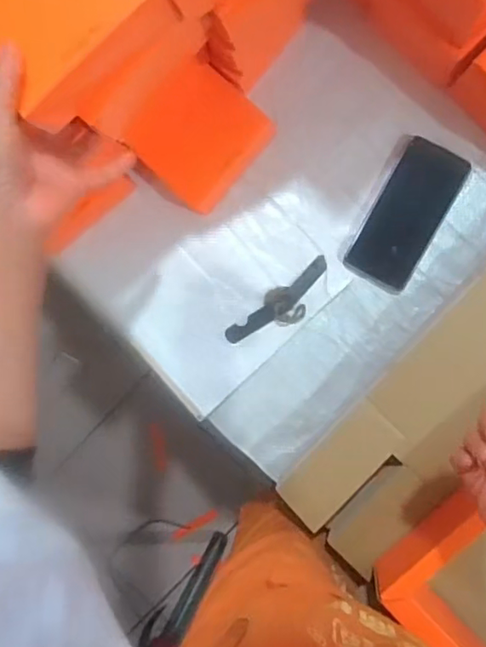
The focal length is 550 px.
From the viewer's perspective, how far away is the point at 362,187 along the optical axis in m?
0.619

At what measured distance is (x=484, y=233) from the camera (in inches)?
23.76

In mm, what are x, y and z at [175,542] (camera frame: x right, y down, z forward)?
(-159, 533, 1385)

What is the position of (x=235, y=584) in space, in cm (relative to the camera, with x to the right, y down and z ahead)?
(-0.5, 24.9, 54.0)

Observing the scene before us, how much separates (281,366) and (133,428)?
835mm

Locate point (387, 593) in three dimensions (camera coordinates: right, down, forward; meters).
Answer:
(0.139, 0.257, 0.528)

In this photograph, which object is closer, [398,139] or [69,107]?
[69,107]

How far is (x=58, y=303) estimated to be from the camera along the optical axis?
52.34 inches

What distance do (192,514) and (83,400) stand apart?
0.386 m

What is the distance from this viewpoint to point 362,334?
2.073ft

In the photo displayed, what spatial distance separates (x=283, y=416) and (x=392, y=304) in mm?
182

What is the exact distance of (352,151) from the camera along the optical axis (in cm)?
61.6

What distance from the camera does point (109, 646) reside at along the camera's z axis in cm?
26.4

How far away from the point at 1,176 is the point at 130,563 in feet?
3.997

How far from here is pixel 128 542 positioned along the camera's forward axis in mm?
1376

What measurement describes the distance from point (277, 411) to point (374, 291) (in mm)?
180

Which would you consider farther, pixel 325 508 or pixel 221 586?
pixel 325 508

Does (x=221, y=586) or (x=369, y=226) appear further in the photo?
(x=369, y=226)

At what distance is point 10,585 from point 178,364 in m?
0.408

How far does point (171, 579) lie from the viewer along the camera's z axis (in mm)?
1368

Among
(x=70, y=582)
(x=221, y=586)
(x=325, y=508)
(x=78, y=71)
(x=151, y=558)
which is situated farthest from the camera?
(x=151, y=558)

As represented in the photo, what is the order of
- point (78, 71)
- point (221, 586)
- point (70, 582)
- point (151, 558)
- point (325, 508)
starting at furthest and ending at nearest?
point (151, 558) → point (325, 508) → point (221, 586) → point (78, 71) → point (70, 582)

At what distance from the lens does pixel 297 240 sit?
0.634 m
